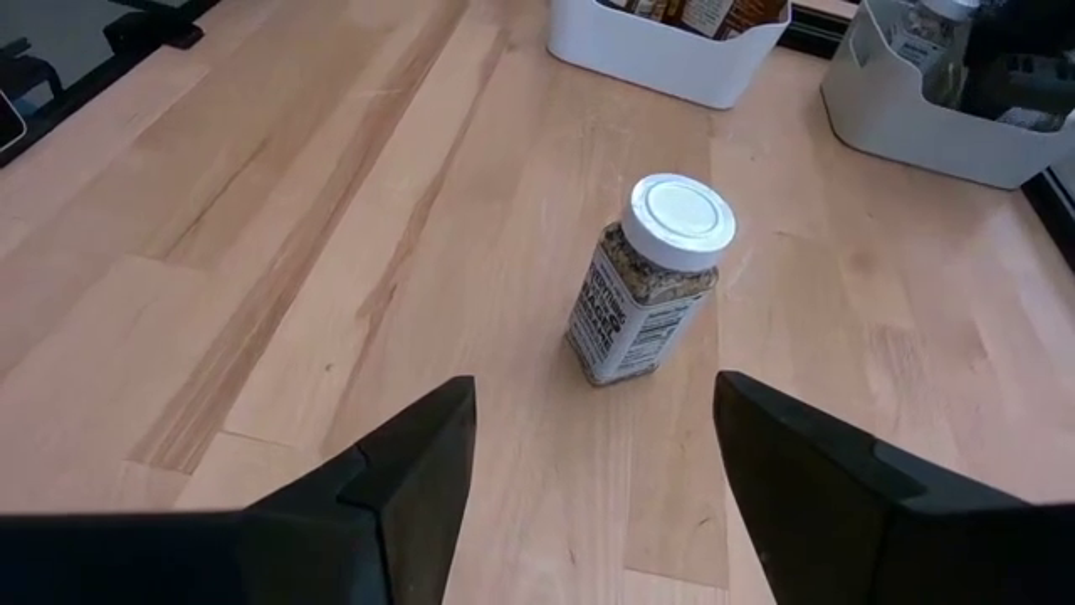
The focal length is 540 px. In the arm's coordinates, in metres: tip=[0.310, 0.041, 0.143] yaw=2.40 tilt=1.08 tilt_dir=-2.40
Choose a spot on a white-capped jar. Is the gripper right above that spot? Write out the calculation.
White-capped jar: pixel (650, 276)
Going straight down, the gripper lands at: (507, 585)
Gap right in the picture: about 0.045 m
Gap up in the picture: about 0.096 m
Picture right, in the arm's axes = (cos(yaw), sin(yaw)) = (cos(2.40), sin(2.40)) = (-0.737, 0.675)
Picture up, in the arm's axes = (-sin(yaw), cos(yaw)) = (-0.675, -0.737)
Move = gap right * picture right + gap up * picture up = 0.045 * (-0.737, 0.675) + 0.096 * (-0.675, -0.737) = (-0.098, -0.040) m
Target = tip + move = (0.310, 0.041) + (-0.098, -0.040) = (0.212, 0.001) m
Length of the move = sqrt((-0.098)^2 + (-0.040)^2) = 0.106 m
Lined up (within 0.02 m)? 0.106 >= 0.02, so no
